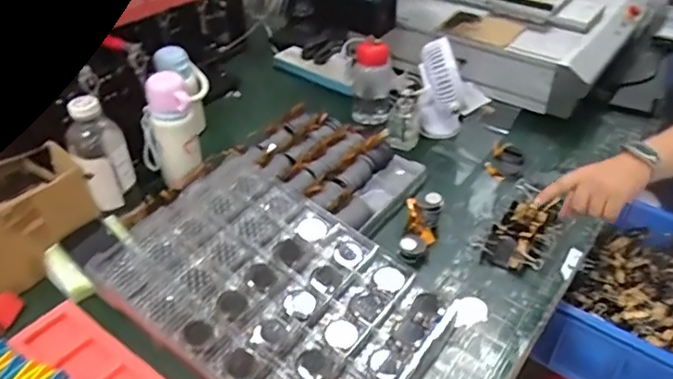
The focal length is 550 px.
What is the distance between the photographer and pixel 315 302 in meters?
0.750

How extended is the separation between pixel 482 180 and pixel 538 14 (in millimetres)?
455

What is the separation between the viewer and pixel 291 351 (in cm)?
70.2

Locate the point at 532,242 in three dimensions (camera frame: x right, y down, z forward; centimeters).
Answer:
(31.0, 8.4, 86.0)

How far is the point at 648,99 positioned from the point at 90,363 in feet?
4.128

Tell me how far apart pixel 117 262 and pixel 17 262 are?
0.165 metres

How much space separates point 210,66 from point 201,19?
0.128 metres

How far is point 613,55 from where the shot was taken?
129.7 cm

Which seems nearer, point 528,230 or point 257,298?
point 257,298

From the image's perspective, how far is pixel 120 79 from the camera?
0.979 m

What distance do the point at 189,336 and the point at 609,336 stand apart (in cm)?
63.7

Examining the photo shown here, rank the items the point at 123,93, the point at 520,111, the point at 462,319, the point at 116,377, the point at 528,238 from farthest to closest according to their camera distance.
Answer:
the point at 520,111, the point at 123,93, the point at 528,238, the point at 462,319, the point at 116,377

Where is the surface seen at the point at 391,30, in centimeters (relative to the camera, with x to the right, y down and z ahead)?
(13.0, -37.4, 128.6)

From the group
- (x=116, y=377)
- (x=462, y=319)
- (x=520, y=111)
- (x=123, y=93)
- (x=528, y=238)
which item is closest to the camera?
(x=116, y=377)

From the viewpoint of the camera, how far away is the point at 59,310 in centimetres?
77.8

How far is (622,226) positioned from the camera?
1077 millimetres

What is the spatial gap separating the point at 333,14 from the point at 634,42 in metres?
0.750

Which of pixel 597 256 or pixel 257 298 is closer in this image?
pixel 257 298

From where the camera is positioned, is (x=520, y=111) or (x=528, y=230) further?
(x=520, y=111)

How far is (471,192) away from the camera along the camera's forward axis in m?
1.019

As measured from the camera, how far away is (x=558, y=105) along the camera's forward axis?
114.4 centimetres

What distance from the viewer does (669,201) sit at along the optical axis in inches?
46.26

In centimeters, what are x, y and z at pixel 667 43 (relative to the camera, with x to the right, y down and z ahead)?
(89.0, -39.1, 146.3)
